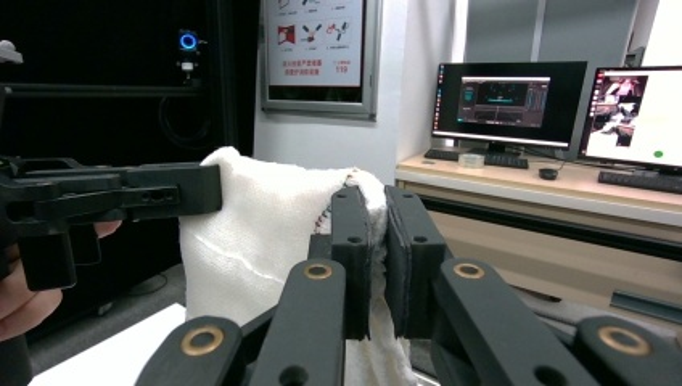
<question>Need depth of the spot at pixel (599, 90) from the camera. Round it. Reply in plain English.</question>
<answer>Maybe 1.3 m.</answer>
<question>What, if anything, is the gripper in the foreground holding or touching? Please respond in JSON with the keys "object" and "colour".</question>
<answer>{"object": "cloth", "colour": "white"}</answer>
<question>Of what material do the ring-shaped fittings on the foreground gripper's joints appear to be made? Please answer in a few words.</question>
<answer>Brass or a similar metal</answer>
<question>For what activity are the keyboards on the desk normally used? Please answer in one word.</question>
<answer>Typing</answer>
